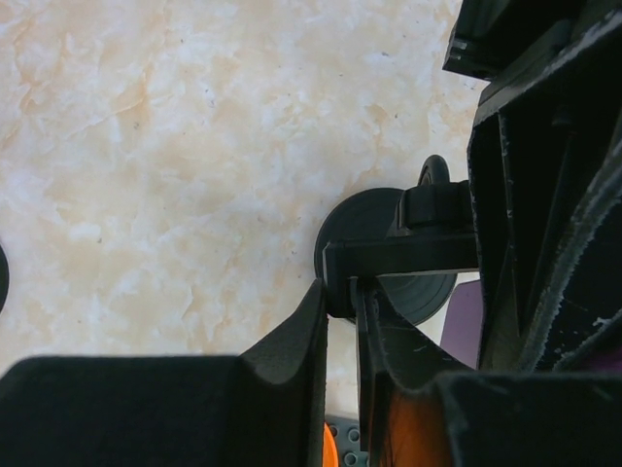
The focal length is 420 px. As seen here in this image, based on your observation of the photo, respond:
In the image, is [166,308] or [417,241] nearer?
[417,241]

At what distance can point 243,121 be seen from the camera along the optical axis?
1.191ft

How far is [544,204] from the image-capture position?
0.272 feet

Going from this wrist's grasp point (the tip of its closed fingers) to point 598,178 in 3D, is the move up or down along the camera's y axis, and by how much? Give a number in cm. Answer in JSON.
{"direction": "up", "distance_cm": 2.6}

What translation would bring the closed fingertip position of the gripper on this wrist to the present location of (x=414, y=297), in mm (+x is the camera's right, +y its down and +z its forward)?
(66, 30, 169)

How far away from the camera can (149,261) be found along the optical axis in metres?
0.344

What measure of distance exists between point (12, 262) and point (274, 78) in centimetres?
25.9

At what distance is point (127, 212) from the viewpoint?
35.3 centimetres

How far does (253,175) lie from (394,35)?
0.179 meters

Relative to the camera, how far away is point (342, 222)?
0.326 meters

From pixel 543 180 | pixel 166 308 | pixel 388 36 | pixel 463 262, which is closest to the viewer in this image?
pixel 543 180

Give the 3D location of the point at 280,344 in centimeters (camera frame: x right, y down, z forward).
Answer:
(-0.6, 2.3, 8.8)

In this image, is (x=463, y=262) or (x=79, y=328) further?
(x=79, y=328)

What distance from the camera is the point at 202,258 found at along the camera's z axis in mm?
342

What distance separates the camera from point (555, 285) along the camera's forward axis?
6.4 centimetres

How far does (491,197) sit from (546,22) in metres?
0.041

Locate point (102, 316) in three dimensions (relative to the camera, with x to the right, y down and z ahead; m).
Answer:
(-0.160, 0.064, 0.338)

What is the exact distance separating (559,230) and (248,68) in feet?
1.133

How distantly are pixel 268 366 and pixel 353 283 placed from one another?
0.062 metres

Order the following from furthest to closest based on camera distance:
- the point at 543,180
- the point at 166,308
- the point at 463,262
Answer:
1. the point at 166,308
2. the point at 463,262
3. the point at 543,180

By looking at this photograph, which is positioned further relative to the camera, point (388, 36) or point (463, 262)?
point (388, 36)

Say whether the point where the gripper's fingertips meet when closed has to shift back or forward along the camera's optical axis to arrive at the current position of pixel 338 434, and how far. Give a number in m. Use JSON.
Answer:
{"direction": "forward", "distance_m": 0.149}

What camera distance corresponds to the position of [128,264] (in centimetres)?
34.5

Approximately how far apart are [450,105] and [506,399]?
361 millimetres

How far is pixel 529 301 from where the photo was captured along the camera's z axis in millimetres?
82

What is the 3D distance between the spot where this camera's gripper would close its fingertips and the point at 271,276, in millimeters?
192

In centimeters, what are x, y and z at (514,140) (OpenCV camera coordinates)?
(4.2, -1.9, 8.4)
